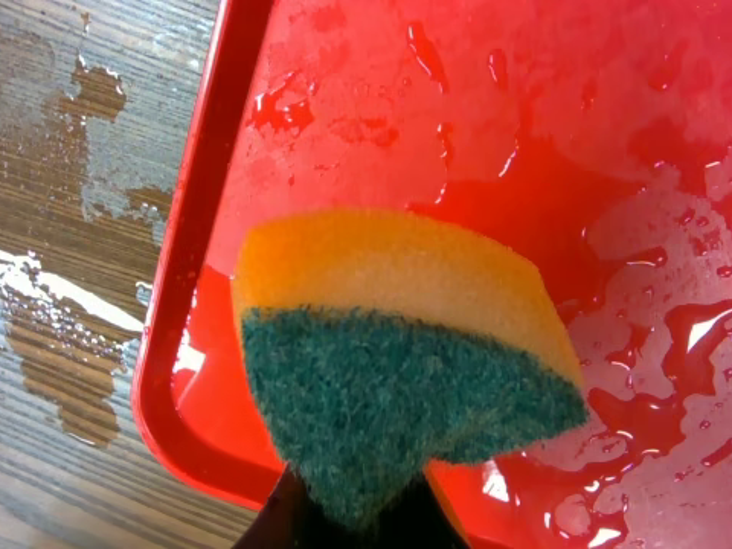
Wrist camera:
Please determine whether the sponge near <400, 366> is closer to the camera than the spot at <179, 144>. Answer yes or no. yes
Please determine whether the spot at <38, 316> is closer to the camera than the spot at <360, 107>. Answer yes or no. no
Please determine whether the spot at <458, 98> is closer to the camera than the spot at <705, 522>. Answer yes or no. yes
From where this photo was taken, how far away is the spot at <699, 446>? Looks like 22.4cm.
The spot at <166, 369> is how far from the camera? Its depth is about 22.6cm.
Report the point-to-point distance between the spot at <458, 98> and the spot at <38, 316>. 21.1cm
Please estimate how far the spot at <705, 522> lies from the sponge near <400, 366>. 25.3cm or so.
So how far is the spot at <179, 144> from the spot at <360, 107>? Approximately 7.6cm.
